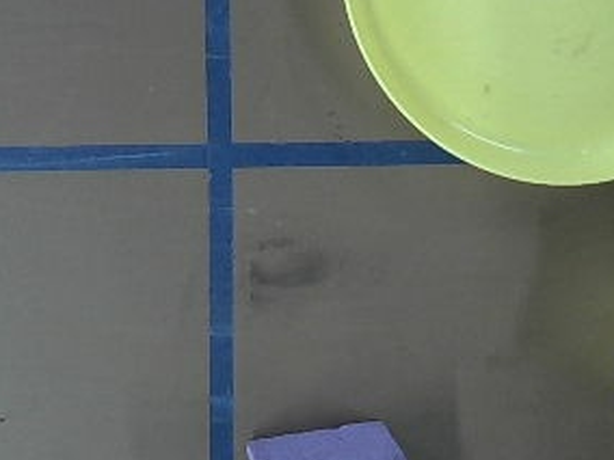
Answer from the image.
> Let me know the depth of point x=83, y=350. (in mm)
Around 406 millimeters.
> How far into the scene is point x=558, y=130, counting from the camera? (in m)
0.417 meters.
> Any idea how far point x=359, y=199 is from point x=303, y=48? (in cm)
Close to 6.5 centimeters.
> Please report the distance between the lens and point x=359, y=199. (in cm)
Roughly 41.4 centimeters.
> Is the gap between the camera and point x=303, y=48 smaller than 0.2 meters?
nope
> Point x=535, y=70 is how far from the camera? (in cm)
I'd estimate 41.5 centimeters.
